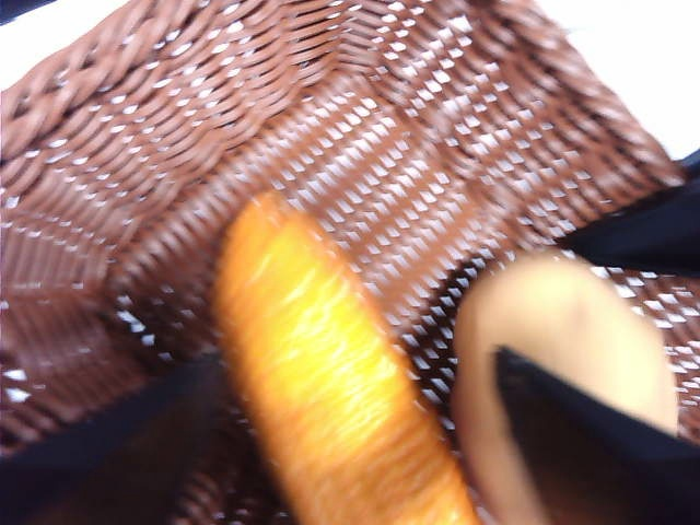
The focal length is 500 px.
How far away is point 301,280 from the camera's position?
15.2 cm

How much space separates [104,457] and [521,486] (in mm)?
76

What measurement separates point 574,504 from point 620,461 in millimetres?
16

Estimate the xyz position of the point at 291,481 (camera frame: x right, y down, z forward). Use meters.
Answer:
(-0.018, 0.060, 0.136)

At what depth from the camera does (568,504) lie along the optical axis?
81mm

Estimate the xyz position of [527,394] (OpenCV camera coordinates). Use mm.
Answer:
(33, 25, 96)

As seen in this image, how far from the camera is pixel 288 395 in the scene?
13.9cm

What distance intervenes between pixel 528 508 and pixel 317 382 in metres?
0.064

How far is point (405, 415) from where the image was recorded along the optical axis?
0.144 m

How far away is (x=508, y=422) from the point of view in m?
0.102

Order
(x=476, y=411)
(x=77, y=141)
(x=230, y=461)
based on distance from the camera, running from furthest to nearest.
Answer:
(x=230, y=461)
(x=77, y=141)
(x=476, y=411)

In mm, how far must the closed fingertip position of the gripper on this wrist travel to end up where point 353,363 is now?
12

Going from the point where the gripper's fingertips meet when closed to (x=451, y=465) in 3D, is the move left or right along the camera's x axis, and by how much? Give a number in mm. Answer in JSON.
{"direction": "right", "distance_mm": 27}

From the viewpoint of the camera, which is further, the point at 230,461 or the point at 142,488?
the point at 230,461

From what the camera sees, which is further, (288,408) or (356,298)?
(356,298)

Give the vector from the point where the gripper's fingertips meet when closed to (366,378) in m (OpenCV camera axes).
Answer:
(0.003, 0.007, 0.011)

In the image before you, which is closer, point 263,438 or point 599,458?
point 599,458

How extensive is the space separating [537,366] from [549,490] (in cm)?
2.5

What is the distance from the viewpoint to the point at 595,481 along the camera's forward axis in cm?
7.4

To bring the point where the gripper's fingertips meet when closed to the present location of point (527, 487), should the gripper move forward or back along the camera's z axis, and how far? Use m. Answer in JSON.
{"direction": "back", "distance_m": 0.037}

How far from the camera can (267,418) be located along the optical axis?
0.140 meters

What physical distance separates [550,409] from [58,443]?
0.078 metres

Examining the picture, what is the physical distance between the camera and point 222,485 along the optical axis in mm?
185

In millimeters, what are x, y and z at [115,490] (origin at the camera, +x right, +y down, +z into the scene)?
(-35, 32, 71)

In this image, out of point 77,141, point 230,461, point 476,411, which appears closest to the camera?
point 476,411

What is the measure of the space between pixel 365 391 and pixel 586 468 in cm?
7.4

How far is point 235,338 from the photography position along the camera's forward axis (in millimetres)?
149
